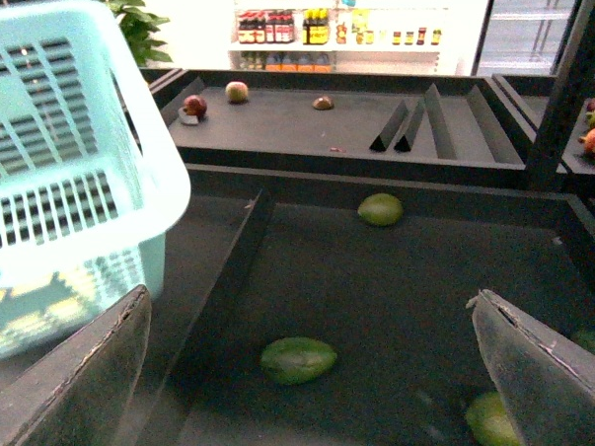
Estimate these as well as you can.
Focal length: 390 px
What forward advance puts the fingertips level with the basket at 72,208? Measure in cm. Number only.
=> 30.8
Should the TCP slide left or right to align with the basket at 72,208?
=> left
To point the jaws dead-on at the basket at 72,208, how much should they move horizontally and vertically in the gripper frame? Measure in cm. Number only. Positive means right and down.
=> -24.3, 14.6
